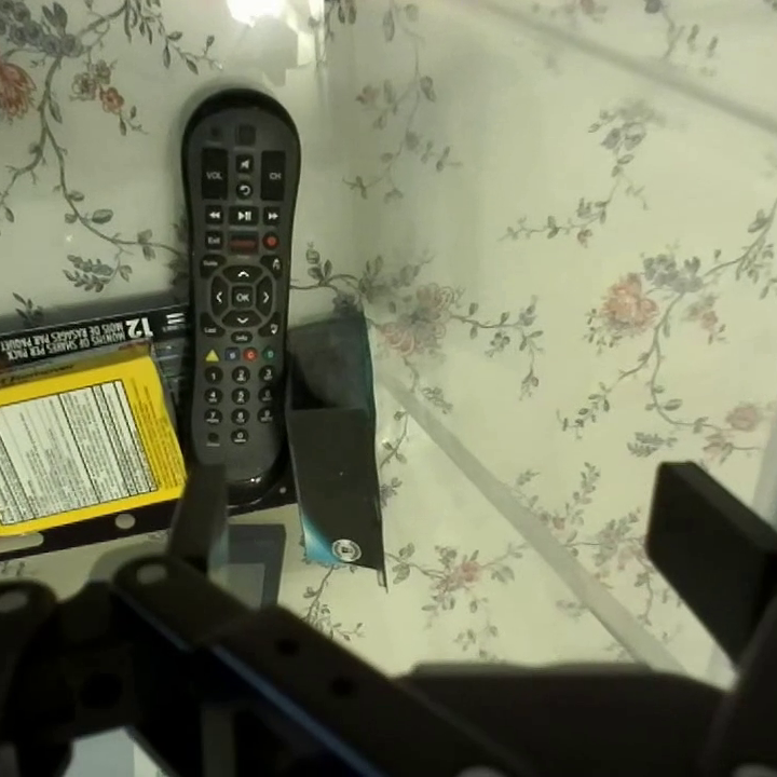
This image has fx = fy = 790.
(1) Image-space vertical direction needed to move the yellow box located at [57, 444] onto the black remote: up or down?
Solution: up
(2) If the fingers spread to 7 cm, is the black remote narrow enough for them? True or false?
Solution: true
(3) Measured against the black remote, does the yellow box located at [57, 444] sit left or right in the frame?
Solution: left
